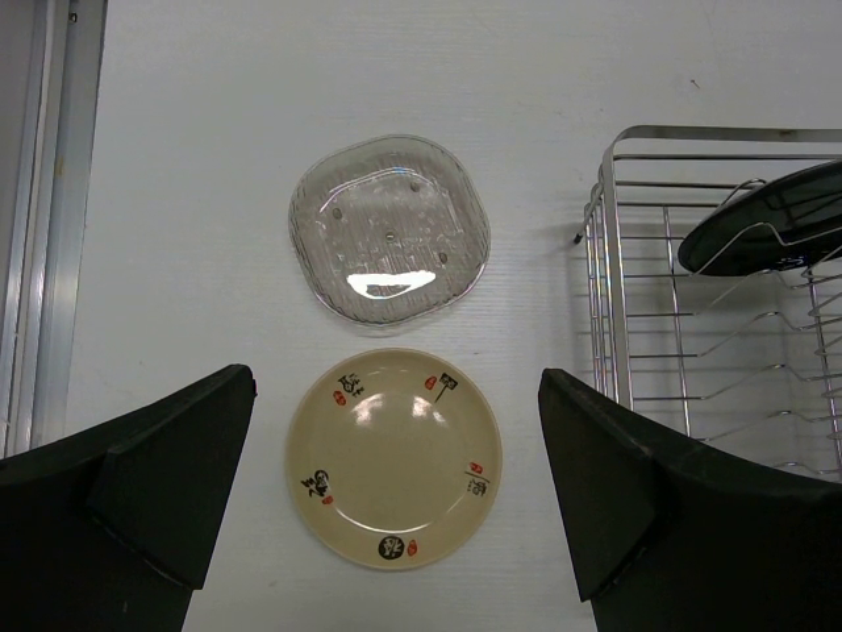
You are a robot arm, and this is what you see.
Query: Someone facing the camera is told to glance toward the black plate located at (799, 204). With 12 o'clock straight ahead, should they glance nearer 3 o'clock or 9 o'clock?
Result: 9 o'clock
Query: Say the black plate located at (799, 204) is blown leftward. Does it drift toward the middle or the edge of the image?
Result: the middle
Query: To push the dish rack located at (729, 361) off the farther of the photo's left and right edges, which side of it do I poke, left or right?
Result: right
